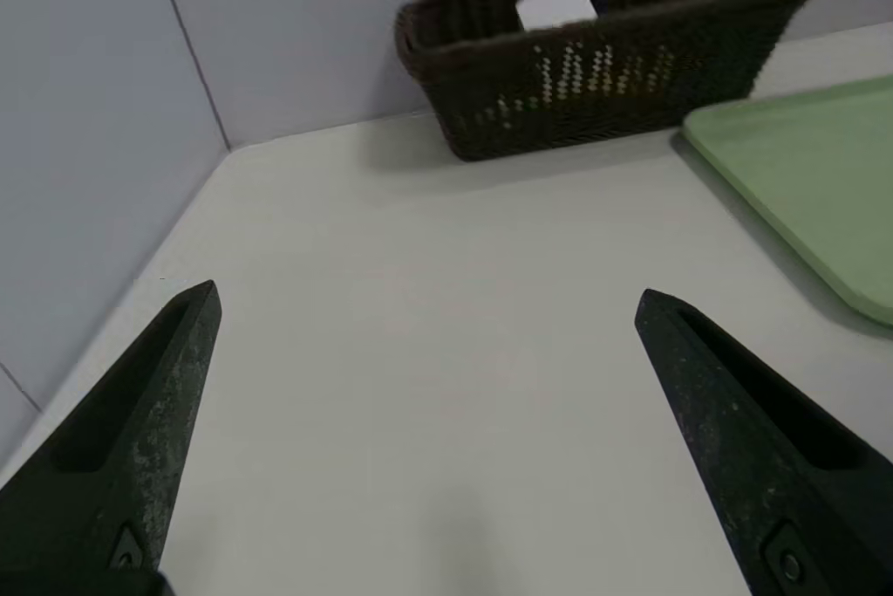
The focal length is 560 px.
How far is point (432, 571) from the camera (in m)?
0.200
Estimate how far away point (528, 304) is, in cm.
30.2
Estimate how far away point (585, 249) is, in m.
0.330
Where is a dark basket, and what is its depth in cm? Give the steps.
Location: (583, 81)
Edge pixels: (417, 80), (754, 80)
Apparent span = 754 - 417 = 337 px
Actual span ≈ 25.3 cm
Depth = focal length · actual span / apparent span = 560 · 25.3 / 337 = 42.0 cm
